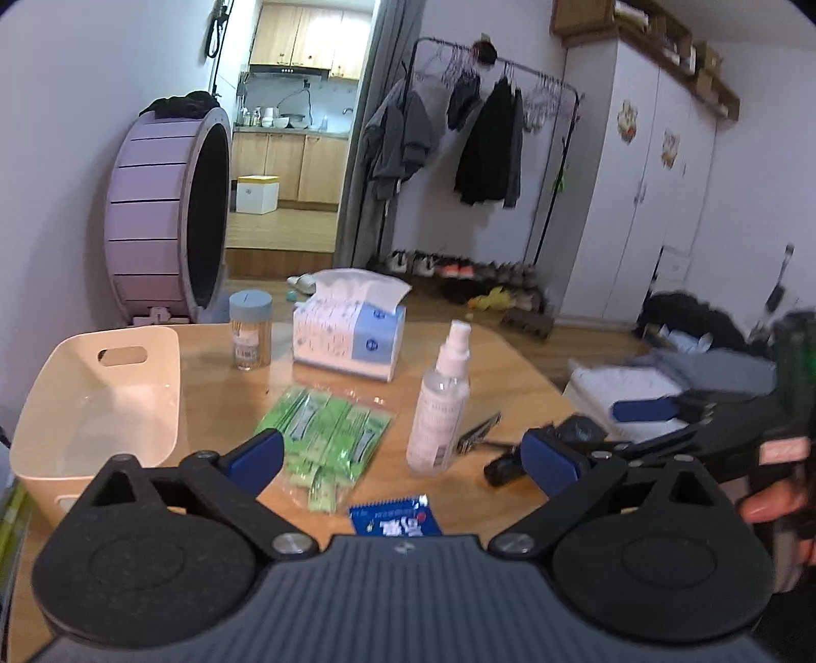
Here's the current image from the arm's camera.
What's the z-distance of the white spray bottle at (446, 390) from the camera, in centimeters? 27.2 cm
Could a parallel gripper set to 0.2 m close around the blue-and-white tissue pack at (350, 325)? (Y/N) Y
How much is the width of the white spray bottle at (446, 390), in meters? 0.035 m
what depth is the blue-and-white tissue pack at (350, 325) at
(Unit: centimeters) 39.3 cm
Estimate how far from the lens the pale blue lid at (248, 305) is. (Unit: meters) 0.362 m
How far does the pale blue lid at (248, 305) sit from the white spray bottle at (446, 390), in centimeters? 22.2 cm
